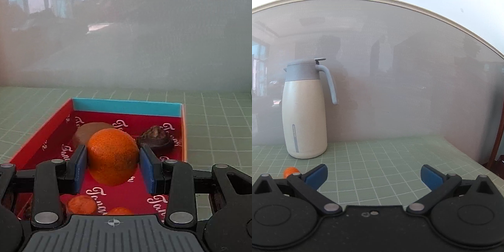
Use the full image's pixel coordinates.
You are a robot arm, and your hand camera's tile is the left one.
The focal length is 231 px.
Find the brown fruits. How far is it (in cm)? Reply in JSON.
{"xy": [153, 137], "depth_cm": 28.4}
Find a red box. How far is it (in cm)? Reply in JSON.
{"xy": [183, 129], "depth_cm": 24.7}
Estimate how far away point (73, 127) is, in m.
0.347
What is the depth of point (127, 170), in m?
0.133
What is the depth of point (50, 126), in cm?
28.2
